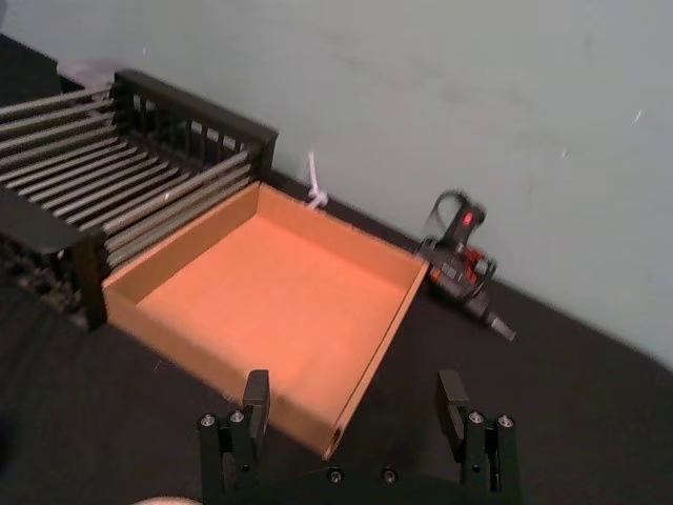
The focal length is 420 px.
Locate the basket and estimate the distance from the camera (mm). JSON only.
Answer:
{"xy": [195, 117], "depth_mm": 442}

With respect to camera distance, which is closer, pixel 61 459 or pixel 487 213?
pixel 61 459

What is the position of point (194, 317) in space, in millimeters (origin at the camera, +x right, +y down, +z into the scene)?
(-118, 48, 338)

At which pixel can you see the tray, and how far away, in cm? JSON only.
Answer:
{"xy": [273, 305], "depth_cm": 36.5}

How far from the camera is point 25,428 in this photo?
24.9 centimetres

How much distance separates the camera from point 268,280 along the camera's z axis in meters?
0.388

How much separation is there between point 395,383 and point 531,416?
4.55 inches

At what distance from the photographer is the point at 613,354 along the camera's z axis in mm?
420

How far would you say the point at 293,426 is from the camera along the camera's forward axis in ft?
0.900

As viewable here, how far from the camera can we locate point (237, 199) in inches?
16.11

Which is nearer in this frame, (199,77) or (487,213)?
(487,213)

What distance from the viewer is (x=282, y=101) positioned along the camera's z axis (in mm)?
508

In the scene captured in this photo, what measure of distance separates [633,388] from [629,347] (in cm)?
6.0

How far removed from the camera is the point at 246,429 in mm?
151

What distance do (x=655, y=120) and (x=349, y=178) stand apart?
30.5 cm

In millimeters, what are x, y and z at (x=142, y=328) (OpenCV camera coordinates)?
(-143, 51, 300)

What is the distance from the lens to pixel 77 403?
266 millimetres

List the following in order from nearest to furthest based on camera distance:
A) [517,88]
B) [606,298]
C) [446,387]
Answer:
[446,387], [517,88], [606,298]

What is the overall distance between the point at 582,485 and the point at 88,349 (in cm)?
37.2
